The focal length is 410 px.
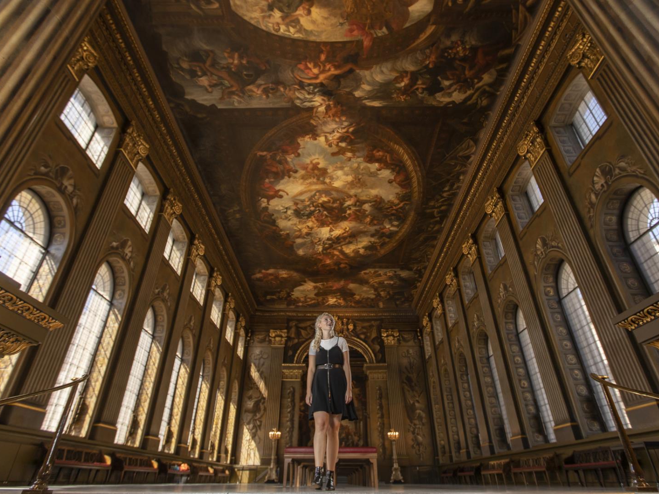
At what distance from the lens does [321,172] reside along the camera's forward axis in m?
14.4

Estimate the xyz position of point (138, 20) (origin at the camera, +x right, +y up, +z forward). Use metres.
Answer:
(-4.37, 5.19, 9.46)

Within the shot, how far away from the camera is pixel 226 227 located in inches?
671

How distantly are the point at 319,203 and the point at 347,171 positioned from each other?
204 cm

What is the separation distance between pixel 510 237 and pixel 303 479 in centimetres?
1102

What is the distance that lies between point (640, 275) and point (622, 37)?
16.9 ft

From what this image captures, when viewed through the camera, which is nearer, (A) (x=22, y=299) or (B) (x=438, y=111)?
(A) (x=22, y=299)

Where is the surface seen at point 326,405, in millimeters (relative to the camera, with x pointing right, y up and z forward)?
(-31, -1534, 3945)

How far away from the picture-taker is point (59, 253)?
7.94m

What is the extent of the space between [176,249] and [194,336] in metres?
3.36

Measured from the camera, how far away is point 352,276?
20635mm

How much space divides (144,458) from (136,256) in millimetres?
5317

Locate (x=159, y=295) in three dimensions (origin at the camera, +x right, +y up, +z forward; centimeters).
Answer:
(-508, -145, 1237)

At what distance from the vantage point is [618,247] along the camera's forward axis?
25.0 ft

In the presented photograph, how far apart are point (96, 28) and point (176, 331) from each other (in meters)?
8.55

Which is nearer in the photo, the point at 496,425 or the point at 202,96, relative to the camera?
the point at 202,96

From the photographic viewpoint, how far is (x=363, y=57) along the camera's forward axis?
34.7 feet

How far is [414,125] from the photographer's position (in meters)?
12.4

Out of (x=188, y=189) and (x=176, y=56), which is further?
(x=188, y=189)

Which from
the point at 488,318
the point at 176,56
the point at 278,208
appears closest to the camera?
the point at 176,56

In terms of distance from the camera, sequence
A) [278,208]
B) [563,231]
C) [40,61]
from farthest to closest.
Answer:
[278,208], [563,231], [40,61]

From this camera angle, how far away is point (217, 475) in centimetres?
1707

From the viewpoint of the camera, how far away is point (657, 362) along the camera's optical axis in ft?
21.0
